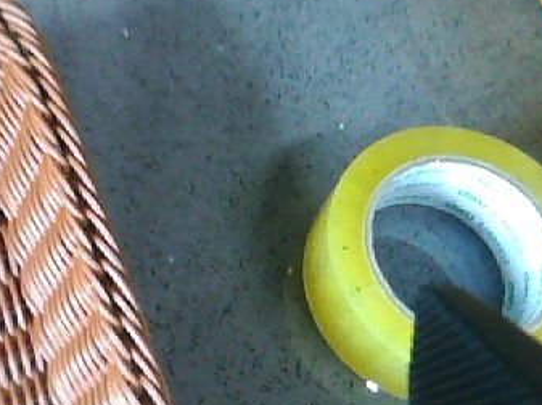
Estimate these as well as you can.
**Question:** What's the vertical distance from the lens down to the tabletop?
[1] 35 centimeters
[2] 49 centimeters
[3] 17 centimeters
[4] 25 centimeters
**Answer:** 1

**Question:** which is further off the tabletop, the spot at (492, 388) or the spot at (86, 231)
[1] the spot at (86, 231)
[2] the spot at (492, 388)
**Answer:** 2

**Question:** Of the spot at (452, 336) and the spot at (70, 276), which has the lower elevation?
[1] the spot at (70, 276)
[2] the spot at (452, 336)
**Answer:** 1

